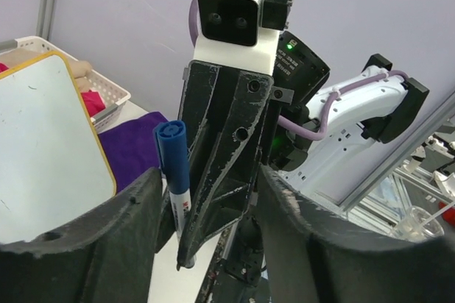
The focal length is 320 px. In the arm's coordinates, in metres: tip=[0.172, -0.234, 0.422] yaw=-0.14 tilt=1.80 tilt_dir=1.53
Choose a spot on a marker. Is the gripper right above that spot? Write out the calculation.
Marker: pixel (169, 132)
Where the gripper would land: (187, 209)
Gap right in the picture: about -0.025 m
Gap up in the picture: about -0.009 m (measured parallel to the ground, though from here the point appears above the landing spot)
Picture right, in the arm's axes = (cos(yaw), sin(yaw)) = (cos(-0.14), sin(-0.14)) = (0.990, -0.140)
Picture up, in the arm's axes = (-sin(yaw), cos(yaw)) = (0.140, 0.990)
Move = gap right * picture right + gap up * picture up = -0.025 * (0.990, -0.140) + (-0.009) * (0.140, 0.990) = (-0.026, -0.005) m
New position = tip + move = (0.172, -0.234) + (-0.026, -0.005) = (0.146, -0.239) m
Distance to move = sqrt((-0.026)^2 + (-0.005)^2) = 0.026 m
Lined up (within 0.02 m)? 0.026 >= 0.02, so no
